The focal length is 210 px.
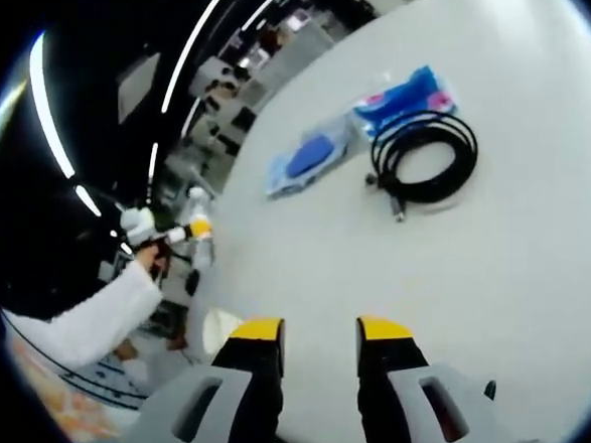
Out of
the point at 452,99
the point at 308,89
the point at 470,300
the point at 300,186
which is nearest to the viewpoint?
the point at 470,300

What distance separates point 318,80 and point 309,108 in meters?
0.163

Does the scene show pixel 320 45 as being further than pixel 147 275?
Yes

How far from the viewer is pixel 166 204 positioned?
12.802 ft

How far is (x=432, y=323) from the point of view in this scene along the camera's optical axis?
0.415 ft

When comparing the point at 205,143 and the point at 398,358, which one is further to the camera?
the point at 205,143

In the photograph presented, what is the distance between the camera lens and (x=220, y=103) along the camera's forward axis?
2.930 meters

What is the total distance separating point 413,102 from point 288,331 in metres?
0.336

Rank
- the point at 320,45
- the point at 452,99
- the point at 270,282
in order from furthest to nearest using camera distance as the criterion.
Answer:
the point at 320,45 > the point at 270,282 > the point at 452,99

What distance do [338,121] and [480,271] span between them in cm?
31.8

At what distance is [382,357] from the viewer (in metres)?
0.062

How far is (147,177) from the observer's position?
12.651ft

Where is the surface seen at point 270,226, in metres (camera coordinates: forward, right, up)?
(0.395, -0.047, -0.008)

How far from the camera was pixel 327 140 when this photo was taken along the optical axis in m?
0.336

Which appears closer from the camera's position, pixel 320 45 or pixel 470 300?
pixel 470 300

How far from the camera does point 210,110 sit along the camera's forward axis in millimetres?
3055

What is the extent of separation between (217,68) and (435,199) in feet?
13.266

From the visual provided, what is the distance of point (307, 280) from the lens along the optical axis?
259 mm

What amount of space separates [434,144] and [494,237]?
121 mm

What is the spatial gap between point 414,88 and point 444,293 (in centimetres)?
23.7

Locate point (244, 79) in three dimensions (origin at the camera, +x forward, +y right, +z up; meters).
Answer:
(2.519, -0.788, 2.039)

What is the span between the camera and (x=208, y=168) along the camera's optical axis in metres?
4.251

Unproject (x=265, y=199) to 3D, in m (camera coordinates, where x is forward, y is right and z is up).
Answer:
(0.461, -0.066, 0.047)
